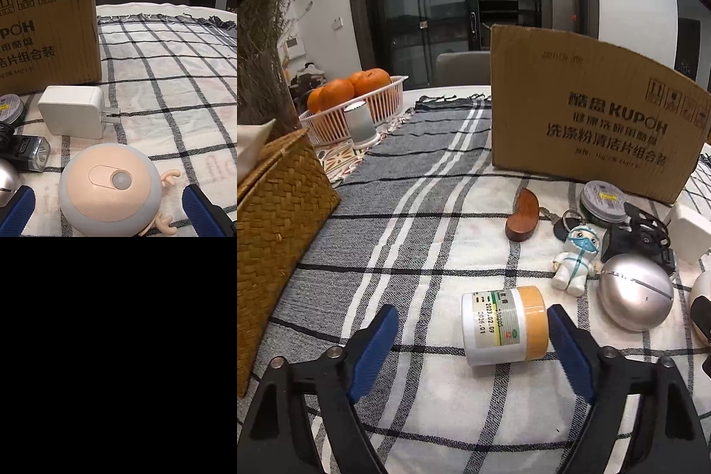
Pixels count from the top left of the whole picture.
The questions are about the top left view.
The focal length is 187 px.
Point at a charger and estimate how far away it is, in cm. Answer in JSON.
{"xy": [75, 113], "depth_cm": 14.7}
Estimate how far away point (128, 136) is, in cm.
17.0
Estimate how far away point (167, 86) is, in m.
0.213
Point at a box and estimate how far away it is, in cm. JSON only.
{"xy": [14, 46], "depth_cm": 16.4}
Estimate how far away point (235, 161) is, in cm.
14.3
